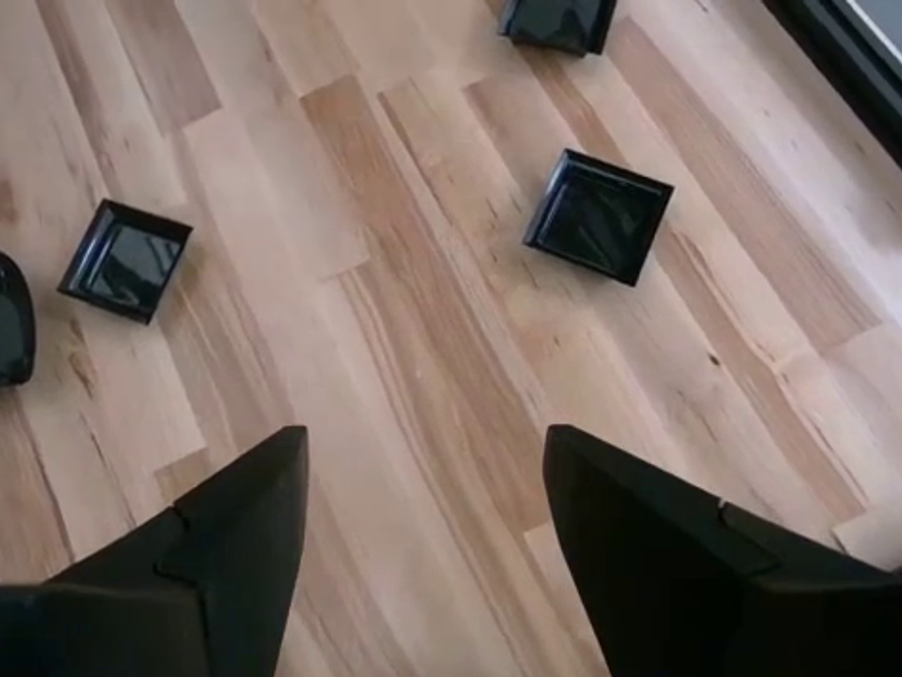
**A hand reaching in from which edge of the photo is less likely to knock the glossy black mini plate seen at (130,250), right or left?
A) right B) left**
A

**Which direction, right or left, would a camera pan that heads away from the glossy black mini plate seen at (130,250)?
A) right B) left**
A

